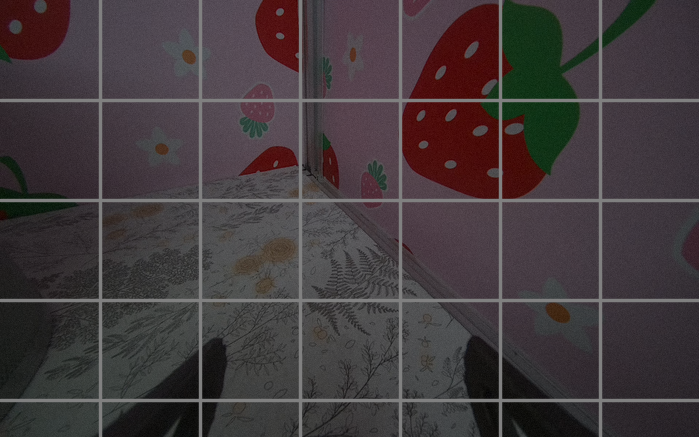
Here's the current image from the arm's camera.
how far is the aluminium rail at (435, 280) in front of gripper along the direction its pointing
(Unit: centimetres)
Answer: 16.3 centimeters
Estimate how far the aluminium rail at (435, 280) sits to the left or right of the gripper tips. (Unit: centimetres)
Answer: 10.9 centimeters to the right
